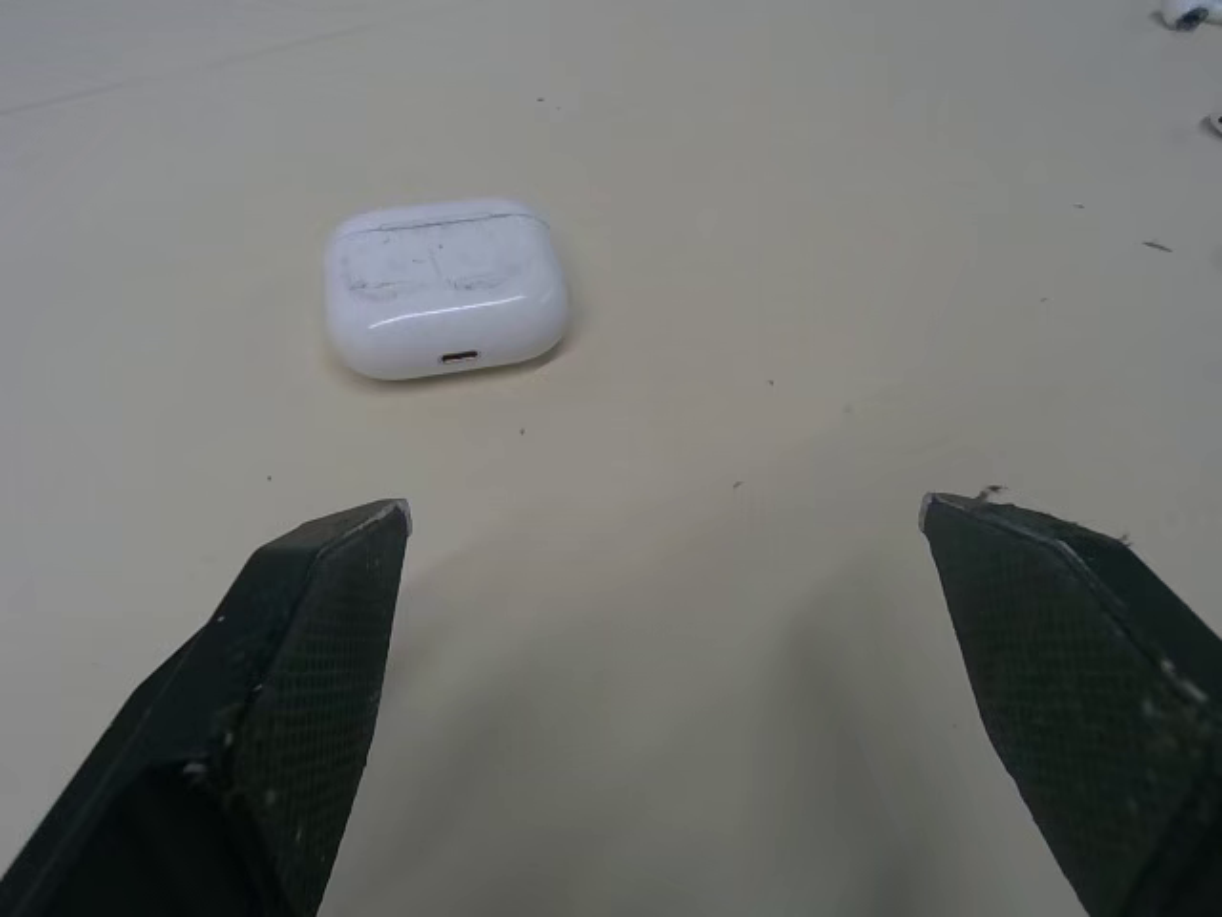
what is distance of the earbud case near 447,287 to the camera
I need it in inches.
6.1
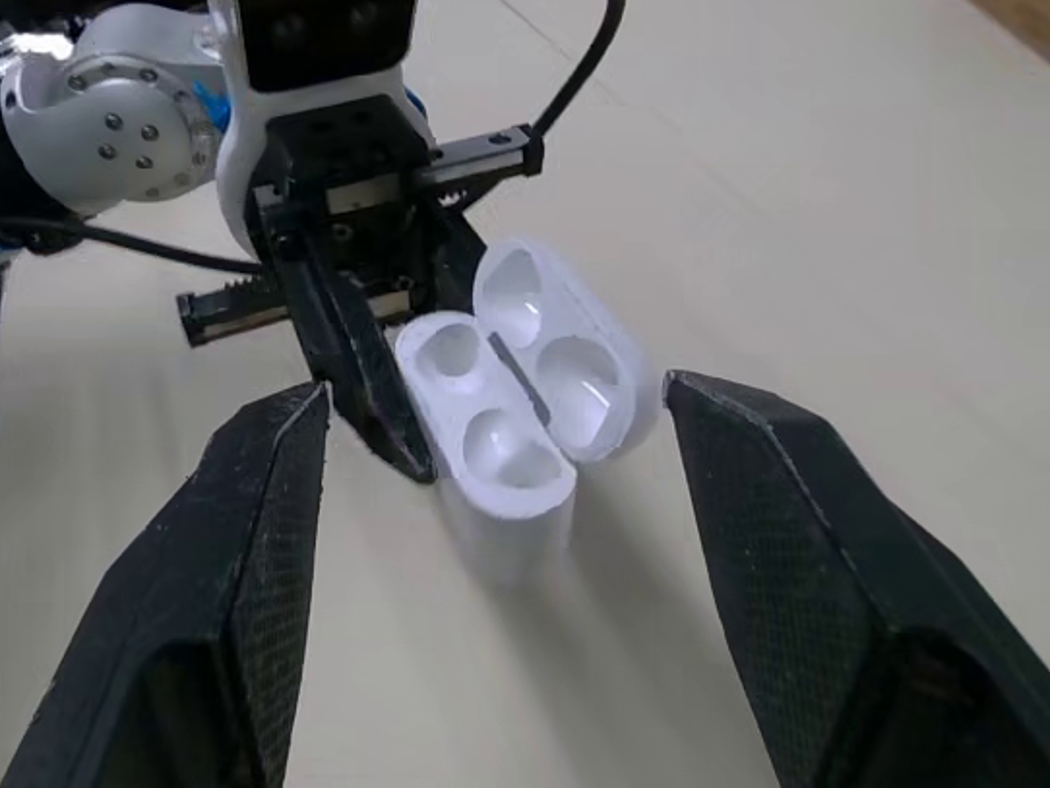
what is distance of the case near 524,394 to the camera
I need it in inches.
5.2
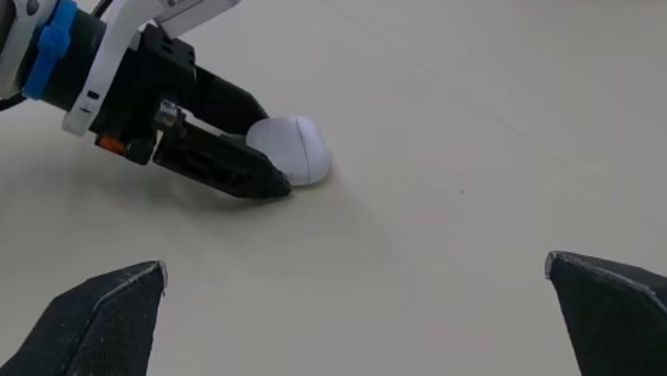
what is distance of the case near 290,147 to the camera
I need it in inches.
12.3
